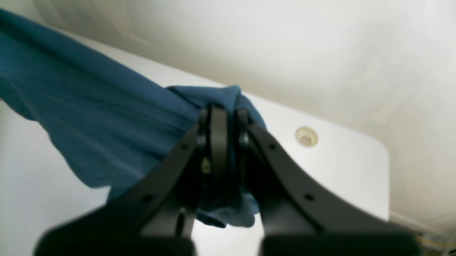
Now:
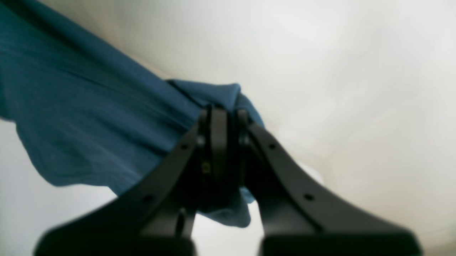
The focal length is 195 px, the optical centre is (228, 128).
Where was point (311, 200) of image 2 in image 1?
on the gripper
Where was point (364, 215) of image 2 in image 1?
on the gripper
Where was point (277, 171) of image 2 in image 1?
on the gripper
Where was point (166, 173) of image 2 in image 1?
on the gripper
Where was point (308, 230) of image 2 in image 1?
on the gripper
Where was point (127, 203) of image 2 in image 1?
on the gripper
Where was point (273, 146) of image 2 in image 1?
on the gripper
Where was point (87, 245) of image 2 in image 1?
on the gripper
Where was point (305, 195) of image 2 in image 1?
on the gripper
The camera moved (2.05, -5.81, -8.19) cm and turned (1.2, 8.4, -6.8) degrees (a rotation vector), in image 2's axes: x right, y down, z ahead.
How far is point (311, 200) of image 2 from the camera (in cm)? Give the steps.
Match in image 1: it moves with the camera, so can't triangulate
Depth by eye: about 5.8 cm
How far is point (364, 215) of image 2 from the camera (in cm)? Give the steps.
Match in image 1: it moves with the camera, so can't triangulate
Depth by eye: about 5.2 cm
